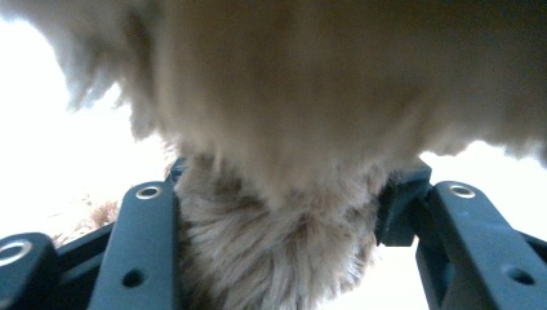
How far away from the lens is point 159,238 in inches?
2.34

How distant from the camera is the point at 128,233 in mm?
61

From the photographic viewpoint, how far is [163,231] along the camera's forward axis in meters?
0.06

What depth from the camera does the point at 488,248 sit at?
5.7 centimetres
